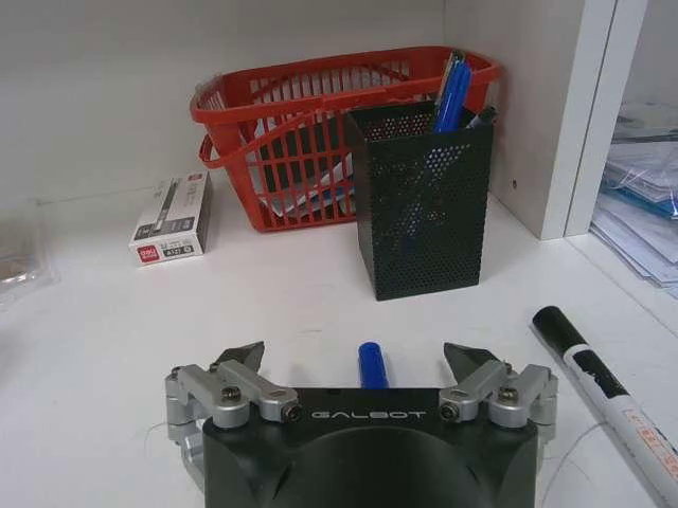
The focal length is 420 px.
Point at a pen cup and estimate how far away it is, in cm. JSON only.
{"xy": [420, 179], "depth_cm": 23.6}
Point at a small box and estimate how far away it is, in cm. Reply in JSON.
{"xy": [171, 232], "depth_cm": 35.1}
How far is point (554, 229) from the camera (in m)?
0.313
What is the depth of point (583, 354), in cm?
20.7
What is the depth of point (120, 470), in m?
0.198
